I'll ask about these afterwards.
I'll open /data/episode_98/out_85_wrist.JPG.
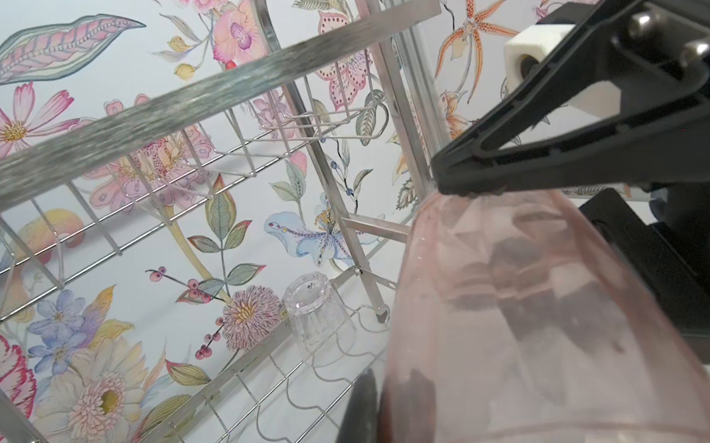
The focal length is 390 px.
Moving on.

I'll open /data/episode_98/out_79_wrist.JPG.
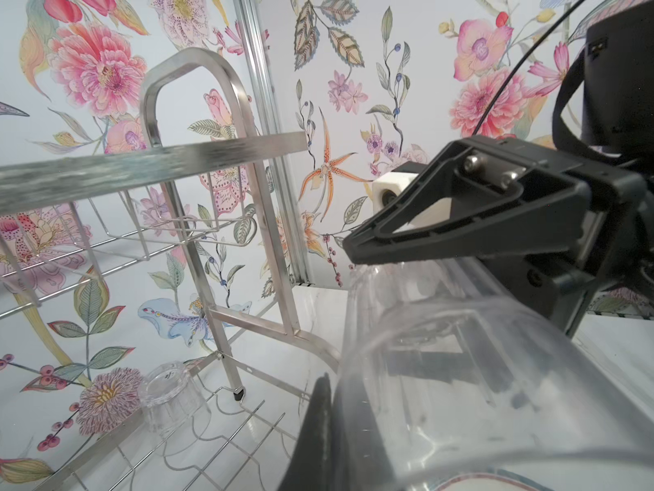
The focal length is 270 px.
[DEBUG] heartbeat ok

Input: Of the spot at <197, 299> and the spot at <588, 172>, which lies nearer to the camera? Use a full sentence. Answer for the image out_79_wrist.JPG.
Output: Of the spot at <197, 299> and the spot at <588, 172>, the shallower in depth is the spot at <588, 172>.
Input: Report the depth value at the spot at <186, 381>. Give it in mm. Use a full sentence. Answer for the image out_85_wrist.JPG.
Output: The spot at <186, 381> lies at roughly 556 mm from the camera.
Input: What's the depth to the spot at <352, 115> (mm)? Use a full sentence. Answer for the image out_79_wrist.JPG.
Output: From the look of it, the spot at <352, 115> is 603 mm from the camera.
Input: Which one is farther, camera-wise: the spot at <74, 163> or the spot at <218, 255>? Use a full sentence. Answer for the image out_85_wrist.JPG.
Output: Between the spot at <74, 163> and the spot at <218, 255>, the object deeper in the scene is the spot at <218, 255>.
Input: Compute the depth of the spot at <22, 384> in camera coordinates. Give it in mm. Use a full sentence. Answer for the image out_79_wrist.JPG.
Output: Measured from the camera, the spot at <22, 384> is 374 mm away.
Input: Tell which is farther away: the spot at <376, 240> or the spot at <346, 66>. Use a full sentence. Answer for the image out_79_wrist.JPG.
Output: For the spot at <376, 240> versus the spot at <346, 66>, the deeper object is the spot at <346, 66>.
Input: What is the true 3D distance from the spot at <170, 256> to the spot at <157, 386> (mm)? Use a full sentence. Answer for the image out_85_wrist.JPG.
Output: From the spot at <170, 256> to the spot at <157, 386> it is 150 mm.
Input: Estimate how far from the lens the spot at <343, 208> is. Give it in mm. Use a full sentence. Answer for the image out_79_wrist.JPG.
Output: The spot at <343, 208> lies at roughly 697 mm from the camera.
